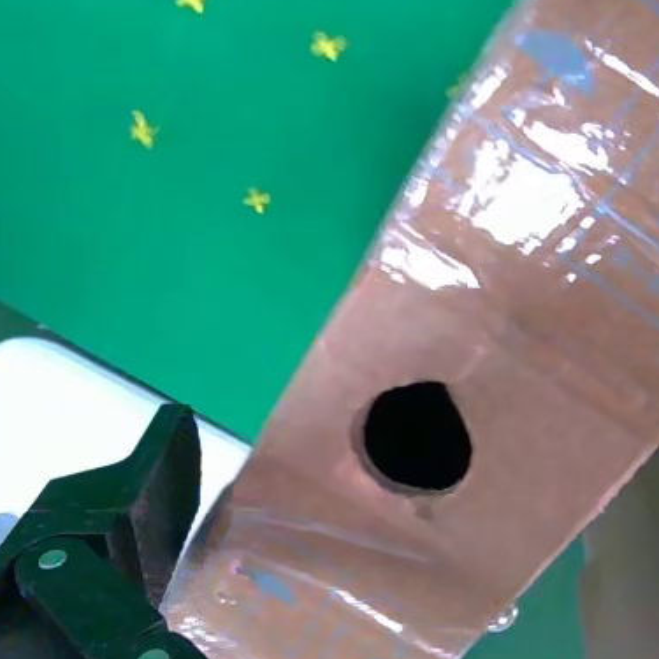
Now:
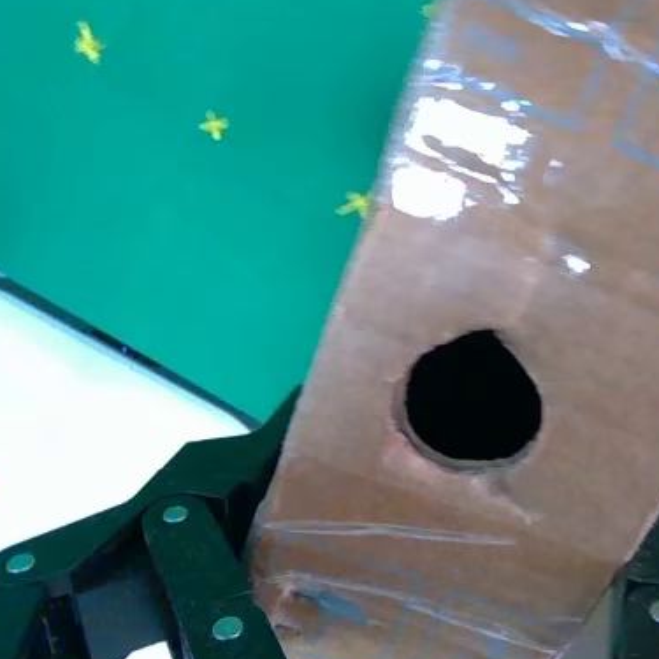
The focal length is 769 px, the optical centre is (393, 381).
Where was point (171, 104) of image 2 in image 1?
[215, 181]
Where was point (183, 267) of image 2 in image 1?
[226, 329]
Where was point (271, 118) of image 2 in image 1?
[308, 194]
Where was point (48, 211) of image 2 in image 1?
[102, 279]
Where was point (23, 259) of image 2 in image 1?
[79, 322]
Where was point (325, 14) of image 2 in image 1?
[358, 101]
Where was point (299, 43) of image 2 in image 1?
[334, 126]
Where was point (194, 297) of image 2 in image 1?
[236, 356]
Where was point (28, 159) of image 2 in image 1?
[85, 231]
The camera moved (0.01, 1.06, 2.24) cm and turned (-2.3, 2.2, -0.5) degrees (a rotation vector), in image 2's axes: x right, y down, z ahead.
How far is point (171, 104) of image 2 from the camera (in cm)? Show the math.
In image 1: (215, 181)
Lens distortion: small
With the camera's turn undone = (215, 181) rotated by (2.3, -2.2, 0.5) degrees = (183, 144)
Disparity in y = 144 - 104 = 40 px
Pixels from centre = 144 - 381 = -237 px
Depth = (focal length * move down - pixels from centre * move ahead) / disparity = (769 * 1.06 - (-237) * 2.24) / 40 = (815.14 - (-530.88)) / 40 = 1346.02 / 40 = 33.7 cm
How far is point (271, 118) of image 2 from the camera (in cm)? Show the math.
In image 1: (308, 194)
Lens distortion: small
With the camera's turn undone = (308, 194) rotated by (2.3, -2.2, 0.5) degrees = (279, 159)
Disparity in y = 159 - 118 = 41 px
Pixels from centre = 159 - 381 = -222 px
Depth = (focal length * move down - pixels from centre * move ahead) / disparity = (769 * 1.06 - (-222) * 2.24) / 41 = (815.14 - (-497.28)) / 41 = 1312.42 / 41 = 32.0 cm
